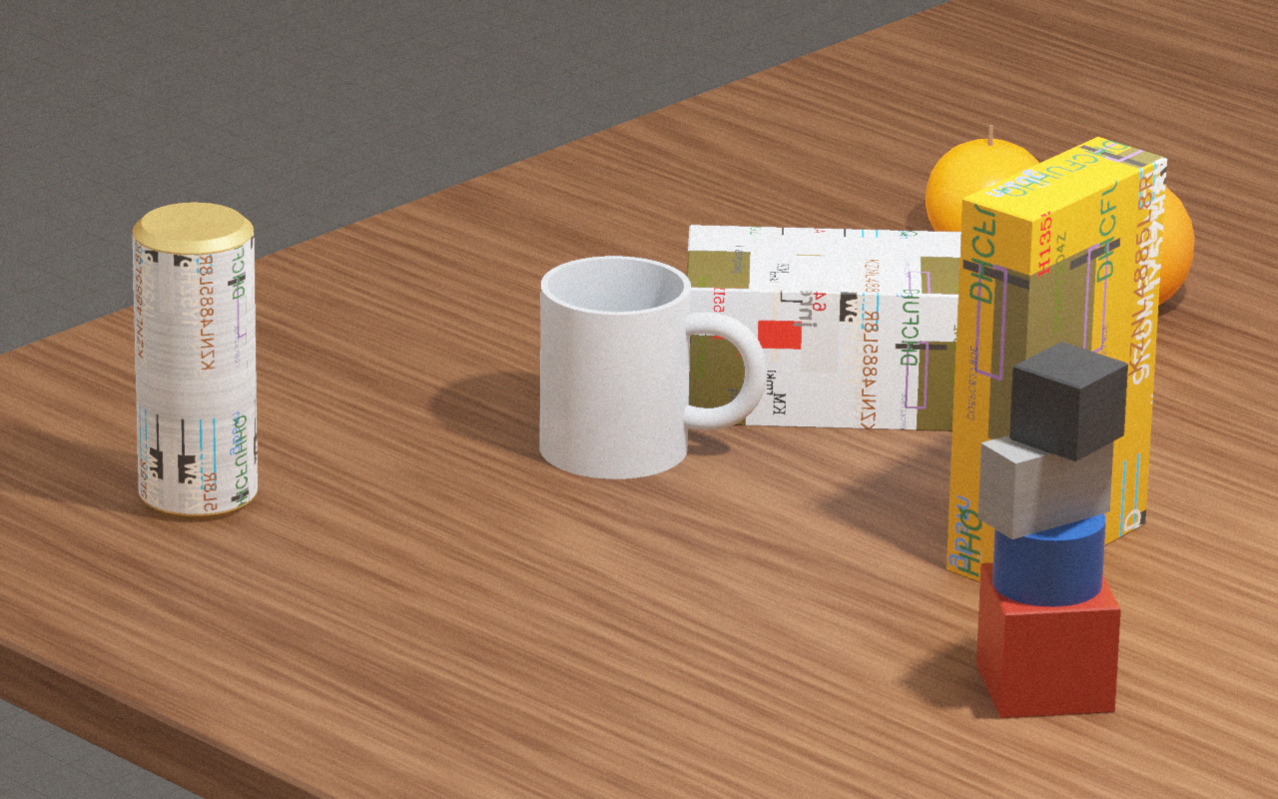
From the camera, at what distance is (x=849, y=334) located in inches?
98.32

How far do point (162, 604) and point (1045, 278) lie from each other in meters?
0.404

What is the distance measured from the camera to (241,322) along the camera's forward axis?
93.91 inches

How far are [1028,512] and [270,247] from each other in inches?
96.06

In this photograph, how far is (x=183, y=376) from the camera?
2.384 m

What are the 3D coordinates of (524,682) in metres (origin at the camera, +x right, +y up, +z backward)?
(-0.048, -0.119, -2.277)

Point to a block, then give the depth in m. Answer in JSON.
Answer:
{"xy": [1068, 400], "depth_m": 2.207}

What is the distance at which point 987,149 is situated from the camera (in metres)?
2.687

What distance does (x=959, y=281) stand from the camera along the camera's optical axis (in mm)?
2325

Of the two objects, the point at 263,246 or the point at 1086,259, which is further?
the point at 263,246

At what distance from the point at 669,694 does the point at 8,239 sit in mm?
2430

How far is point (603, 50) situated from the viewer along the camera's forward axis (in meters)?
5.063

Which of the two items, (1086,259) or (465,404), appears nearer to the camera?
(1086,259)

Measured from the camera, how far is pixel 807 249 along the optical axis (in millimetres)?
2536

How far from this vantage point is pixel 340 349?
2.593 m

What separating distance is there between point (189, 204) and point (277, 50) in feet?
8.736

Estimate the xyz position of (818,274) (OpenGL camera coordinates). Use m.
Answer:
(0.083, 0.058, -2.508)

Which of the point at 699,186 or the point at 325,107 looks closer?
the point at 699,186
